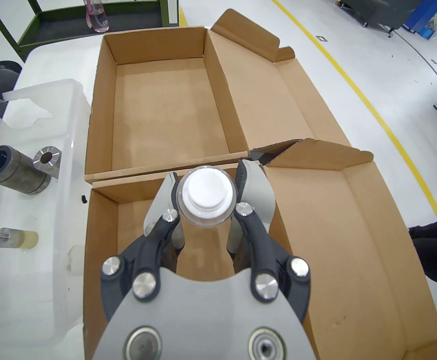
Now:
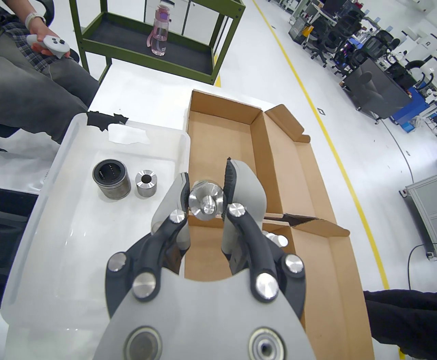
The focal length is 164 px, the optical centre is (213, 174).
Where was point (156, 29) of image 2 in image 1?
[90, 5]
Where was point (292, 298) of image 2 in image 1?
on the gripper
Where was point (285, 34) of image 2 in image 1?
out of view
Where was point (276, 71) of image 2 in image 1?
[255, 10]
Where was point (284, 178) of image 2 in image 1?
[252, 104]
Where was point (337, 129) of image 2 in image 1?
[344, 53]
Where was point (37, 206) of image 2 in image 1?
out of view
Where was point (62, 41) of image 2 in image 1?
out of view
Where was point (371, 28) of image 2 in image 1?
out of view
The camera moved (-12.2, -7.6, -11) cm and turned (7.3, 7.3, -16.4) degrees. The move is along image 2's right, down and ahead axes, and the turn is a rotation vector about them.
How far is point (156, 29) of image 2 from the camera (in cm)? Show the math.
In image 1: (90, 5)
Lens distortion: too large to triangulate
Depth: about 78.1 cm
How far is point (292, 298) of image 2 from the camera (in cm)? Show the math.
In image 1: it moves with the camera, so can't triangulate
Depth: about 5.9 cm
